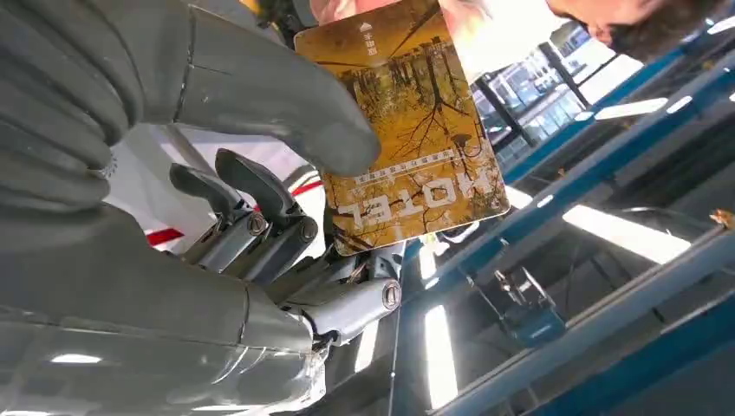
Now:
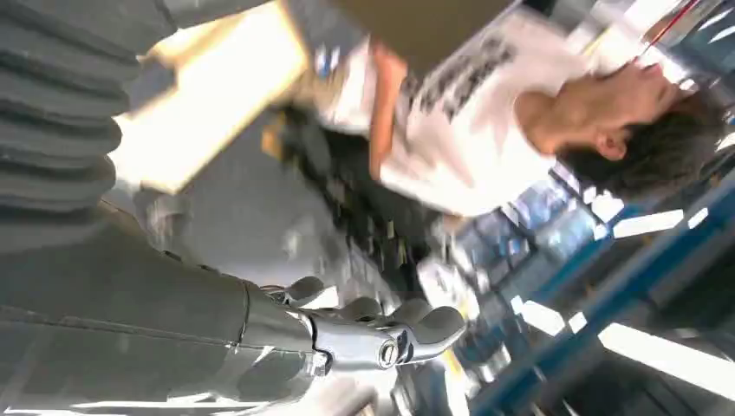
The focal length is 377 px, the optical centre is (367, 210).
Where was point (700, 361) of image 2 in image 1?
[643, 233]
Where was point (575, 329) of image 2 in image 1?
[540, 204]
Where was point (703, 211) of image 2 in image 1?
[687, 96]
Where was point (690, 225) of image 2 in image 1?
[671, 110]
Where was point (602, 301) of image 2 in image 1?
[572, 180]
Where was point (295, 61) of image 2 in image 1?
out of view
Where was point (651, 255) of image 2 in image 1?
[626, 138]
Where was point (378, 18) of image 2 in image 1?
out of view
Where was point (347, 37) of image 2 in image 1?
out of view
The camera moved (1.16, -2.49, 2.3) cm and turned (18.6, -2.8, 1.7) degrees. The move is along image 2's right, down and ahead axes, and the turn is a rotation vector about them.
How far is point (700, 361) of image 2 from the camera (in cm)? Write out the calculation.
Same point in image 1: (643, 233)
Lens distortion: small
Without the rotation = (643, 233) rotated by (-18.6, 2.8, -1.7) degrees = (697, 357)
Parallax in y = 357 - 361 = -4 px, too small to triangulate
Estimated depth ≈ 181.8 cm
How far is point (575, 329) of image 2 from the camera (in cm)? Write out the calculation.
Same point in image 1: (540, 204)
Lens distortion: small
Without the rotation = (540, 204) rotated by (-18.6, 2.8, -1.7) degrees = (574, 326)
Parallax in y = 326 - 329 = -3 px, too small to triangulate
Estimated depth ≈ 287.8 cm
